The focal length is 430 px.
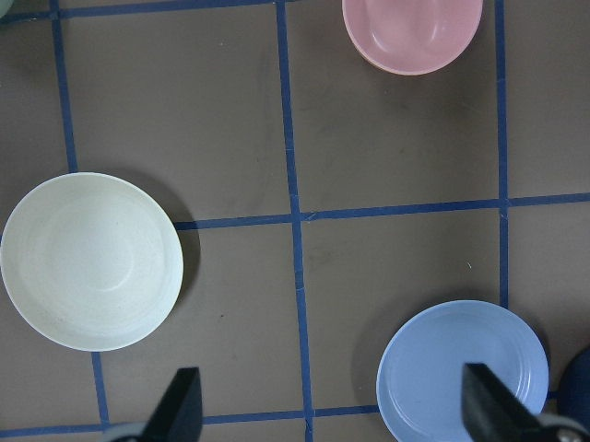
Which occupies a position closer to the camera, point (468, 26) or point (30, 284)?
point (468, 26)

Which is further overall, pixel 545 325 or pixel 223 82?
pixel 545 325

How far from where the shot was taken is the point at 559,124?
0.481m

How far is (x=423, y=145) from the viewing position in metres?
0.482

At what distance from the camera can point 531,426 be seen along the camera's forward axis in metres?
0.111

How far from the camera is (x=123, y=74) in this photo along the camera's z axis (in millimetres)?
469

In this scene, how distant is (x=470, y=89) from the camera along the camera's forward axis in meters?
0.475

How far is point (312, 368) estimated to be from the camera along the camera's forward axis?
1.676 feet

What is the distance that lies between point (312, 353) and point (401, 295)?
0.413ft

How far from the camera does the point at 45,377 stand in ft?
1.664

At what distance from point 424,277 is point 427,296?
0.074ft

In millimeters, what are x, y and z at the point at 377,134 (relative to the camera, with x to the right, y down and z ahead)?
(87, -94, 480)

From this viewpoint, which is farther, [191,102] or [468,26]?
[191,102]

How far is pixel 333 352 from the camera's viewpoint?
1.669ft

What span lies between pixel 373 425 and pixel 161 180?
1.272 feet

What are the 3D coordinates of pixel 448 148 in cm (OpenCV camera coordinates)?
(16.8, -7.9, 48.3)

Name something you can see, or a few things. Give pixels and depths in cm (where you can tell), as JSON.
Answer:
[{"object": "cream plate", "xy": [90, 261], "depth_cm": 48.8}, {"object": "blue plate", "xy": [462, 370]}]

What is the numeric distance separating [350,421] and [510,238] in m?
0.290
